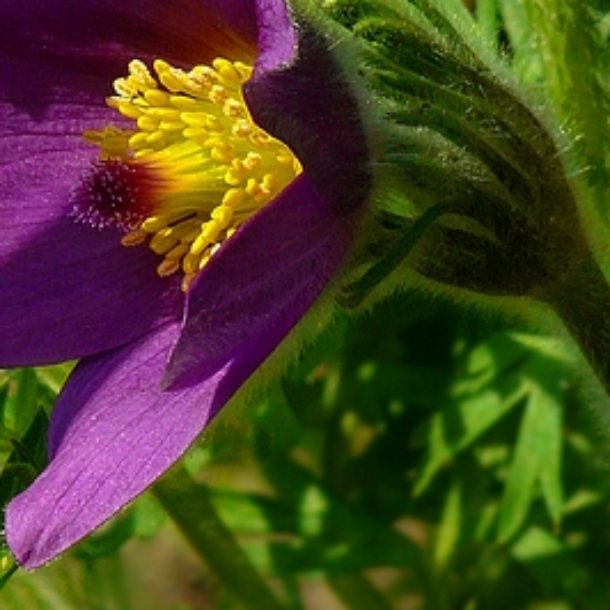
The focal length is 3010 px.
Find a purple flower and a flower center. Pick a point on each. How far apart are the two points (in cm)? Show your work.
Purple flower: pixel (79, 157), depth ≈ 25.8 cm
Flower center: pixel (184, 163), depth ≈ 25.5 cm
Offset in the image plane ≈ 0.9 cm
Depth offset = 25.8 - 25.5 = 0.3 cm
Straight-line distance = sqrt(offset in the image plane^2 + depth offset^2) = sqrt(0.9^2 + 0.3^2) = 0.9 cm
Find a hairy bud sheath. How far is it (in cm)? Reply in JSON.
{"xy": [452, 150], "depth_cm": 23.2}
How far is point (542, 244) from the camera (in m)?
0.236
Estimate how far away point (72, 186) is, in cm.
25.6
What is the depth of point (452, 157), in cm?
23.2
